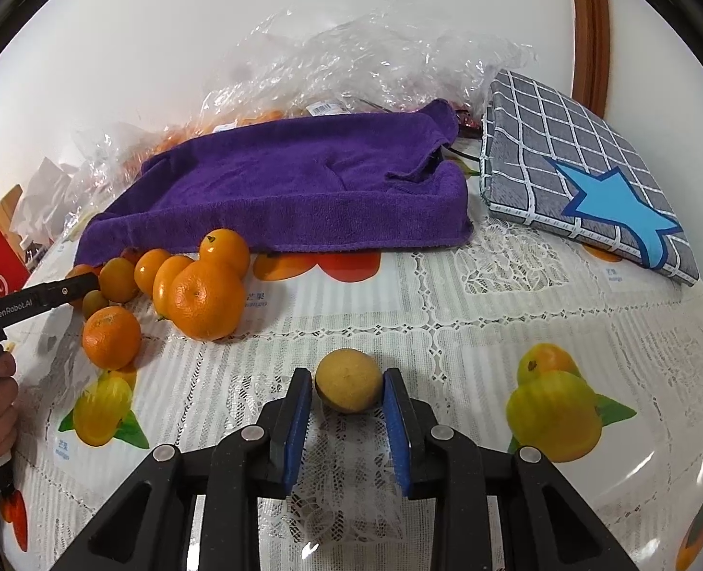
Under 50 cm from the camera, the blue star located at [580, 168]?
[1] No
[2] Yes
[2]
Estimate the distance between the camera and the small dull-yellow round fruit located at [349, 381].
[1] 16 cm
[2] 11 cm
[2]
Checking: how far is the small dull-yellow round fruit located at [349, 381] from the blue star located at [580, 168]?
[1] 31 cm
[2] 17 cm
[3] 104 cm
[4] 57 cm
[1]
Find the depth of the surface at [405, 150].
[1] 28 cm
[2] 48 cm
[1]
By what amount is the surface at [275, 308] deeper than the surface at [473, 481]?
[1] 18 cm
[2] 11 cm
[2]
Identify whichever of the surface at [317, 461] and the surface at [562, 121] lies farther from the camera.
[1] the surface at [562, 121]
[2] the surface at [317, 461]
[1]
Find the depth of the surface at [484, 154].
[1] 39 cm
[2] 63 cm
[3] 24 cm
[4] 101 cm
[3]
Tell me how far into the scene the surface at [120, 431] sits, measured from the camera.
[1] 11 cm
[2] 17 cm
[1]
